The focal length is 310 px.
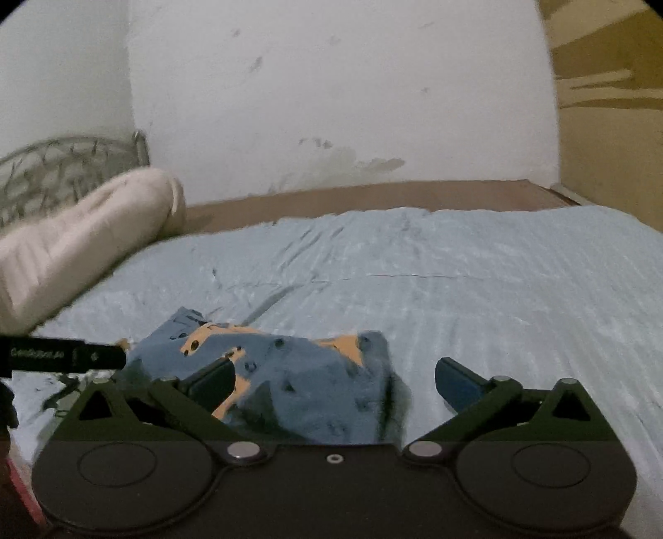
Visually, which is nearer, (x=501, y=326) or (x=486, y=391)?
(x=486, y=391)

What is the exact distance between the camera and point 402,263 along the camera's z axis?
37.0 centimetres

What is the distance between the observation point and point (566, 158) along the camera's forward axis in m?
0.93

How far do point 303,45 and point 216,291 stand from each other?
131.0cm

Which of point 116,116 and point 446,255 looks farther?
point 116,116

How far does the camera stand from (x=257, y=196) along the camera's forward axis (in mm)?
1467

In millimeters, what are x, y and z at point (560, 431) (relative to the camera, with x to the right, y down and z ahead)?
(52, 34, 51)

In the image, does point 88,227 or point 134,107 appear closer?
point 88,227

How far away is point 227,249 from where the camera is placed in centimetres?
55.7

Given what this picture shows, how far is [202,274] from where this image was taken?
0.47 meters

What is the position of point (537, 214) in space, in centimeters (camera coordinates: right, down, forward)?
(36.0, -12.5, 45.5)

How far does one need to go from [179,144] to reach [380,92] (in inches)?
45.66

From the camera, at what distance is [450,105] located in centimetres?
108.2

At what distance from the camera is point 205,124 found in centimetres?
140.2

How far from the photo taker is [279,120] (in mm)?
1310

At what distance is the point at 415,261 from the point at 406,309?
4.08 inches

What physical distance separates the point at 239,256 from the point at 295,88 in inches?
43.58
